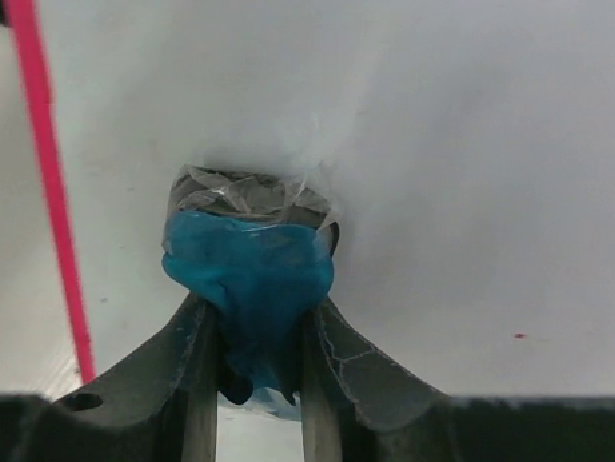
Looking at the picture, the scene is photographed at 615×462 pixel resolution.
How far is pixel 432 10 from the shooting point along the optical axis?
0.100 metres

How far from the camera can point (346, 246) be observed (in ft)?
0.458

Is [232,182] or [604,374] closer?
[232,182]

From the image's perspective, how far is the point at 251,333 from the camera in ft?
0.401

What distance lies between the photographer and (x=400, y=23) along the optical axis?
0.103 metres

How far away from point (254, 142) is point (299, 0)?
3.2cm

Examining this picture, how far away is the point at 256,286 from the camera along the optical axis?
116 mm

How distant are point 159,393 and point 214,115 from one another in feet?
0.202

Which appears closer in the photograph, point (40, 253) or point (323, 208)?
point (323, 208)

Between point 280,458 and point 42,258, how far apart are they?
149 millimetres

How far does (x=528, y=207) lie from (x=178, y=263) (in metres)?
0.076

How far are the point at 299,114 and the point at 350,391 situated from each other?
5.9 cm

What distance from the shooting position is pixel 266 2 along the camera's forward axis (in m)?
0.102

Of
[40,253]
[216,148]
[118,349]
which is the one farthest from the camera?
[40,253]

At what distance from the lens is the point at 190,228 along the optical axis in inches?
4.44

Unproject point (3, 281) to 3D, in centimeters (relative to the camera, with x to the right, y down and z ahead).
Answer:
(-14.8, 2.4, 26.9)

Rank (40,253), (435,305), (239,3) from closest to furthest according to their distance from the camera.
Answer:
1. (239,3)
2. (435,305)
3. (40,253)

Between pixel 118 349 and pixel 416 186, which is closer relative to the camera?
pixel 416 186

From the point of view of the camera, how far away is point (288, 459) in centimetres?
22.0

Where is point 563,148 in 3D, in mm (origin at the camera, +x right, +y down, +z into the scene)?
(50, -16, 117)

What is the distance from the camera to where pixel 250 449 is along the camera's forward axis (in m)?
0.216

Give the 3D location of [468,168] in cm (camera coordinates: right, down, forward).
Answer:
(3.3, -1.3, 12.2)

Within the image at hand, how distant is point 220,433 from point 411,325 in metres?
0.094
